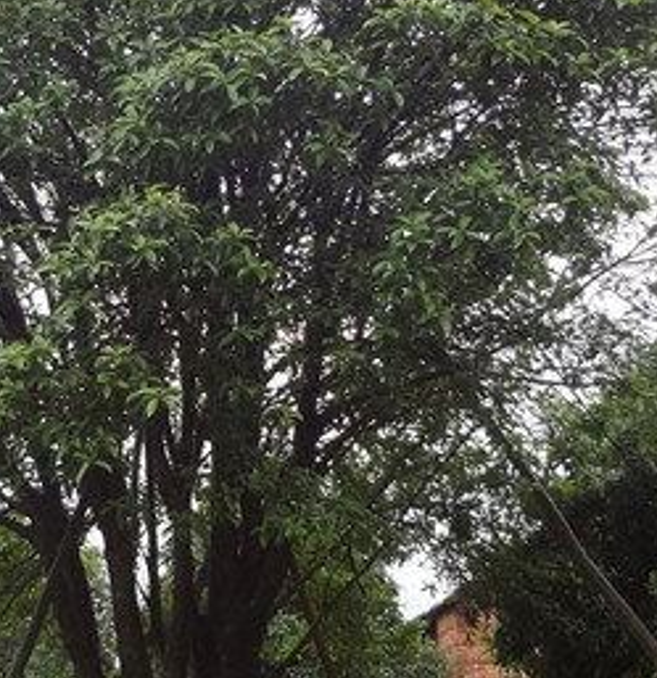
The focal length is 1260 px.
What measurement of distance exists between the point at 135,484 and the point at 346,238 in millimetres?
2513

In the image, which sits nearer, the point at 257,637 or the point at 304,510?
the point at 304,510

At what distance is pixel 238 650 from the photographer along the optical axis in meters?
9.60

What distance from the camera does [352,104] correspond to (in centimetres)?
717

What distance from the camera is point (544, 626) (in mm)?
11532

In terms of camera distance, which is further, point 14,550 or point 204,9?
point 14,550

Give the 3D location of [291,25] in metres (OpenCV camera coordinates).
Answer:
(-0.21, -1.70, 6.89)

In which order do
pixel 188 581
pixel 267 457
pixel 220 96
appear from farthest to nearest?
pixel 188 581 → pixel 267 457 → pixel 220 96

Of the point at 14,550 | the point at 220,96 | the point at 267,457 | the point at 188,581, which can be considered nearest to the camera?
the point at 220,96

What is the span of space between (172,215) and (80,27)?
1734 millimetres

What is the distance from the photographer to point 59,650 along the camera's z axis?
62.5 ft

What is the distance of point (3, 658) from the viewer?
18928mm

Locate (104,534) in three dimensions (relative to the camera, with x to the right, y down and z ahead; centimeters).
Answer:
(-180, 156, 997)

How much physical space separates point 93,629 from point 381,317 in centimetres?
435

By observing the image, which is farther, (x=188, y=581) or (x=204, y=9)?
(x=188, y=581)

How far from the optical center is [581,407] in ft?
31.7

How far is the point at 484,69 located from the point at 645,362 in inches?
107

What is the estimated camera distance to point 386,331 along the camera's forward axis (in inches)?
271

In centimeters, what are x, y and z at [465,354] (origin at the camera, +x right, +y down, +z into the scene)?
(87, 10, 826)

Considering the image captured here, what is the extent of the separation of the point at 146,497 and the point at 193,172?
3606mm

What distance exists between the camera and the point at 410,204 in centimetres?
696

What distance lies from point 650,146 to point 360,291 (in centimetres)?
277

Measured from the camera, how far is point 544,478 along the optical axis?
34.0 ft
